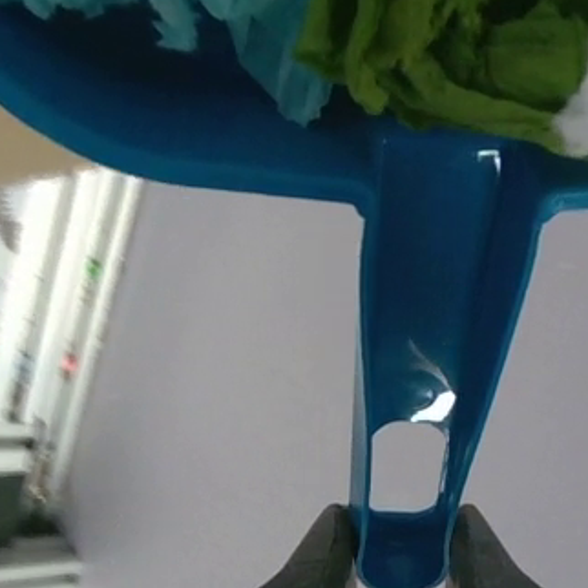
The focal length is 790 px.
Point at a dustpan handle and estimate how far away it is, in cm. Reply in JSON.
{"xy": [453, 212], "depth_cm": 9.7}
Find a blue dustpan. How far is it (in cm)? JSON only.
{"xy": [154, 110], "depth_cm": 8.6}
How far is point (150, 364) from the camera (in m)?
0.465
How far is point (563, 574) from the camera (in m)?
0.271
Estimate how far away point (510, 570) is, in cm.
10.3
